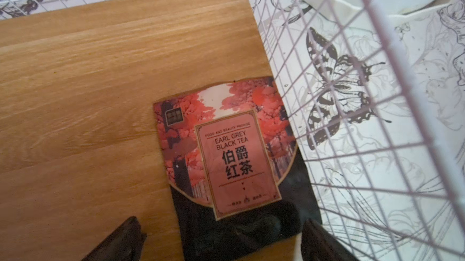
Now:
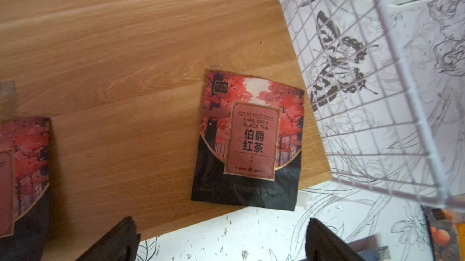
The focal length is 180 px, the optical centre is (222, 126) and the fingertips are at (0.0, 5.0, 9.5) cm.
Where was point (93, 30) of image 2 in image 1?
[25, 71]
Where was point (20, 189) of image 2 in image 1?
out of view
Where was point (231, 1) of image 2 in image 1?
[198, 31]
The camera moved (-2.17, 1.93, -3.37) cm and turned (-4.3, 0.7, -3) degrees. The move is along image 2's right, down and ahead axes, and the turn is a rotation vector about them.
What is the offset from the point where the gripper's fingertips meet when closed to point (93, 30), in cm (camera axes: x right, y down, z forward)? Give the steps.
In image 1: (25, 71)
Lens distortion: small
With the camera's turn undone = (25, 71) rotated by (4.3, -0.7, 3) degrees = (18, 44)
Shift in x = 18 − 93 = -75 px
Pixels from centre = 18 − 222 = -204 px
Depth = (focal length × move right − pixels from centre × move ahead) / shift = (180 × (-2.17) − (-204) × (-3.37)) / (-75) = (-390.6 − 687.48) / (-75) = -1078.08 / (-75) = 14.4 cm
Right of the camera ≈ -10.3 cm
Down from the camera ≈ -7.2 cm
Offset = (right, down, depth) − fingertips = (-10.3, -7.2, 14.4) − (0.0, 5.0, 9.5) = (-10.3, -12.2, 4.9) cm
Would the fingertips close on that exact spot? no
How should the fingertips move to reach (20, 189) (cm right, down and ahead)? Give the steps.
In image 1: out of view, so can't triangulate
Estimated depth ≈ 11.1 cm
Right of the camera ≈ -12.4 cm
Down from the camera ≈ 3.7 cm
Offset = (right, down, depth) − fingertips = (-12.4, 3.7, 11.1) − (0.0, 5.0, 9.5) = (-12.4, -1.3, 1.6) cm
Would the fingertips close on that exact spot? no
